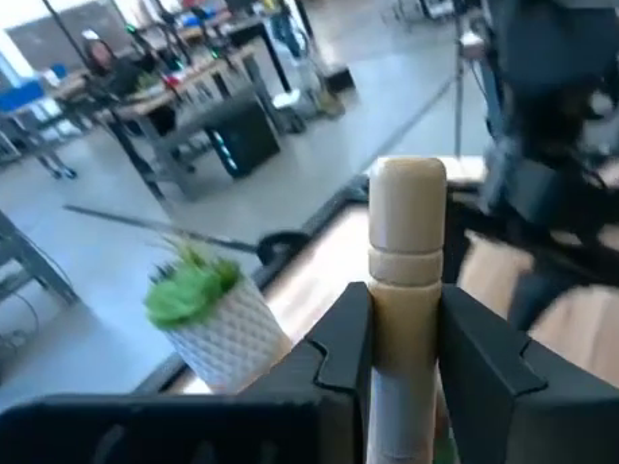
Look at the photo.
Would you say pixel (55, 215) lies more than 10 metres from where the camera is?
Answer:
no
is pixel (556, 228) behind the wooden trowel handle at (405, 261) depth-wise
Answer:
yes
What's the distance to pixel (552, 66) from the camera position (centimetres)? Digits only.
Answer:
22.3
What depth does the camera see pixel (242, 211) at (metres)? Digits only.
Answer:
3.292
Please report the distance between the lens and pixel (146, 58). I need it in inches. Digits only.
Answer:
142.8
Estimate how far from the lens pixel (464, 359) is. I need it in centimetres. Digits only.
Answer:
7.1
